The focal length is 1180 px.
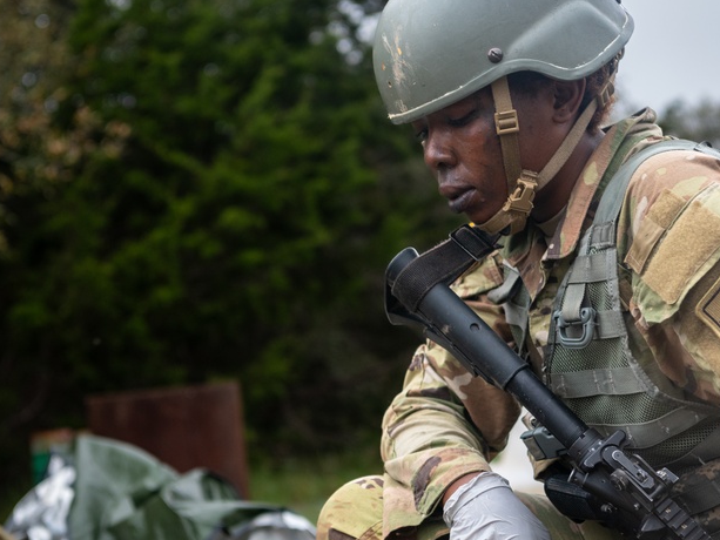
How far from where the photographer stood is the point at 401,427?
2777 mm

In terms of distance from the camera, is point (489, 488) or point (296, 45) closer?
point (489, 488)

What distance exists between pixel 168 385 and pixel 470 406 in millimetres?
6560

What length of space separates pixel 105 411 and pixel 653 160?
5.20 m

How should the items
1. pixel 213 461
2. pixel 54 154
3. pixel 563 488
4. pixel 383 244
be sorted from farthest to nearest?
pixel 383 244, pixel 54 154, pixel 213 461, pixel 563 488

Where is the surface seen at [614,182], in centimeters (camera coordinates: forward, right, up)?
(237, 51, 17)

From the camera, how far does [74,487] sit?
4720mm

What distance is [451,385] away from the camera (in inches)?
110

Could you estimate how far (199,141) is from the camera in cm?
955

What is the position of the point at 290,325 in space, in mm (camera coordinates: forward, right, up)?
(10451, -613, -493)

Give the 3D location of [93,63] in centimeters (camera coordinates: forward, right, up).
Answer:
(934, -210, 163)

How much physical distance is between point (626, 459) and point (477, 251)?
0.63 m

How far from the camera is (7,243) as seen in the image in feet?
30.1

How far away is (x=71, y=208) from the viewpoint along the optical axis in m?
8.99

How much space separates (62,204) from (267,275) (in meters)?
1.69

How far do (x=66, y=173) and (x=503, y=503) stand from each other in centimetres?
699

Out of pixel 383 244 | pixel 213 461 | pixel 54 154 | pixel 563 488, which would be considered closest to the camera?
pixel 563 488

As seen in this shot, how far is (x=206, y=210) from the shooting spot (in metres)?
9.29

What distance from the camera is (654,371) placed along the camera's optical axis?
2.32 m

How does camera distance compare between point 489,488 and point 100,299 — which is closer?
point 489,488

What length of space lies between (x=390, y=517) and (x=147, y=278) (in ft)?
21.3

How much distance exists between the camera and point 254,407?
10135 mm

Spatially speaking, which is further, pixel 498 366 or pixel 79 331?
pixel 79 331
